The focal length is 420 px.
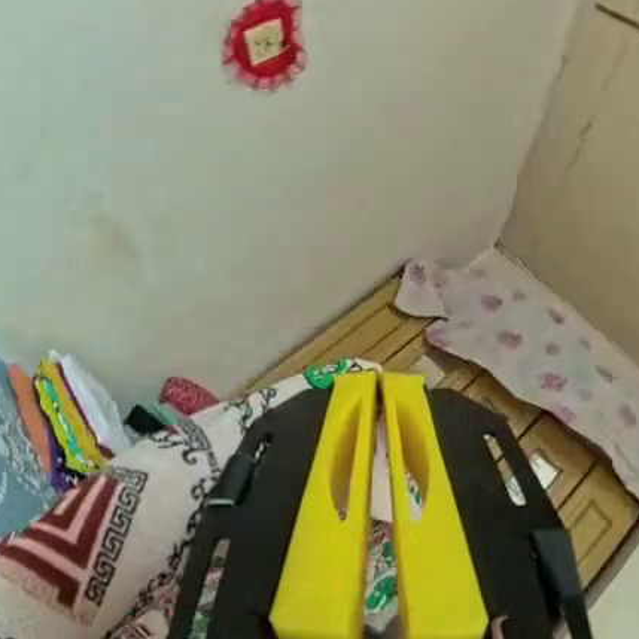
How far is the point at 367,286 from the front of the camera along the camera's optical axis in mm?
2406

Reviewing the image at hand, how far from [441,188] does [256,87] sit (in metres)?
1.349

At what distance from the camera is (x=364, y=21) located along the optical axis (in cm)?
117.8

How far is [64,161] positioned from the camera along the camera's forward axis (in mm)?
913

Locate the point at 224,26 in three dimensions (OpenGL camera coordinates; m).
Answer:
(-0.263, 0.758, -0.941)

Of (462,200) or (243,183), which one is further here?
(462,200)

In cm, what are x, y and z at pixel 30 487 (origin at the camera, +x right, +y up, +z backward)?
(-68.8, -35.5, -80.0)

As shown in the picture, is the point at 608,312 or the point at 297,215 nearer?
the point at 297,215

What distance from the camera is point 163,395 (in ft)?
5.416

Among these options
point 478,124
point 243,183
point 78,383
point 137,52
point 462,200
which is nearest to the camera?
point 137,52

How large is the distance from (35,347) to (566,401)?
2.308m

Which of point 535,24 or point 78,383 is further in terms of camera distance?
point 535,24

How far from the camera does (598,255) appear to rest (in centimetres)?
256.8

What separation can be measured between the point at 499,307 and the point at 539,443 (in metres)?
0.832

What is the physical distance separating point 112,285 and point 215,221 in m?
0.390

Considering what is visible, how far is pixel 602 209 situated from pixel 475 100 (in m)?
1.281

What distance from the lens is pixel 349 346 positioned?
2.221 meters

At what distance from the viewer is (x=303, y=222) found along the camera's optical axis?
1.677 m

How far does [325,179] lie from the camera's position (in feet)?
5.234

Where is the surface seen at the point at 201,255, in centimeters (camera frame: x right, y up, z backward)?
(-41.0, 22.7, -144.1)

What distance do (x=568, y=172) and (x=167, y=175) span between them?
2518mm

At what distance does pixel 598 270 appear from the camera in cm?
262.8

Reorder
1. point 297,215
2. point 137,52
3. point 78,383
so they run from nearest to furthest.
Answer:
point 137,52 < point 78,383 < point 297,215
